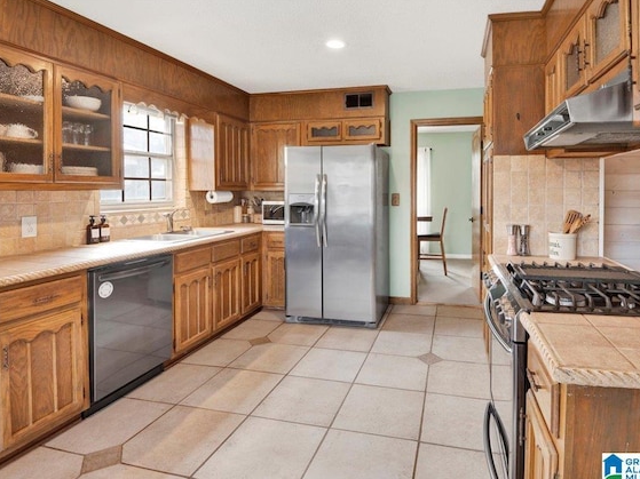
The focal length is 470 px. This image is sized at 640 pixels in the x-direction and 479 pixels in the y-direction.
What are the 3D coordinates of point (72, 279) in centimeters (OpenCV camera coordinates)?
(-128, 21, 240)

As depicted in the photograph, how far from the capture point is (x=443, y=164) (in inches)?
333

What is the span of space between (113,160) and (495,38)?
8.52 feet

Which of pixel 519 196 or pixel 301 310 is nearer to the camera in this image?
pixel 519 196

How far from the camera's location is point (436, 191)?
854cm

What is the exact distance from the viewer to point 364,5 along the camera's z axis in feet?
9.17

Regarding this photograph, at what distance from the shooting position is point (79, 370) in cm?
248

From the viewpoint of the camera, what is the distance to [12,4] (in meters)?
2.42

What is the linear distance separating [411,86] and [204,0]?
2.64 metres

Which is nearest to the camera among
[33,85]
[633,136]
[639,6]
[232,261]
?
[639,6]

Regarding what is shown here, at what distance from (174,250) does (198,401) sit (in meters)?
1.04

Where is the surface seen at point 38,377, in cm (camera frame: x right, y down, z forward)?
(-136, 67, 224)

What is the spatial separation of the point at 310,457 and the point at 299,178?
2719 millimetres

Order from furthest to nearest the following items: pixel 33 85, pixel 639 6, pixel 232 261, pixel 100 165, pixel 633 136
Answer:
pixel 232 261 → pixel 100 165 → pixel 33 85 → pixel 633 136 → pixel 639 6

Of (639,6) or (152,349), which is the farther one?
(152,349)

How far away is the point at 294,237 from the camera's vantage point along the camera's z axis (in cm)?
446

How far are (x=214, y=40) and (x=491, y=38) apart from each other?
1.90 m

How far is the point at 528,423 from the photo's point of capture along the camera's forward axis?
59.3 inches

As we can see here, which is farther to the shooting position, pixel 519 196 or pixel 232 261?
pixel 232 261

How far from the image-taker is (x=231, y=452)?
224 centimetres

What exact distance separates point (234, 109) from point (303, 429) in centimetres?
343

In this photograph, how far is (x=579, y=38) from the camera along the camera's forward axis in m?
2.26

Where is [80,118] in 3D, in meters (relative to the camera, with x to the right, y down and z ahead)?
(-1.49, -0.76, 2.90)
